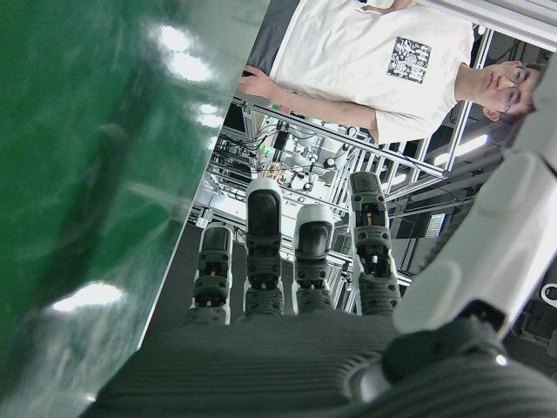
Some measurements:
How far is the point at <434, 374> from me, looking through this camera in millimetres? Just the number. -> 81
How far is the point at <423, 335> from me, looking through this camera in millimetres? Just the number. -> 90
How far is the point at <479, 219> from me, looking through this camera in millimetres? Just the number. -> 95
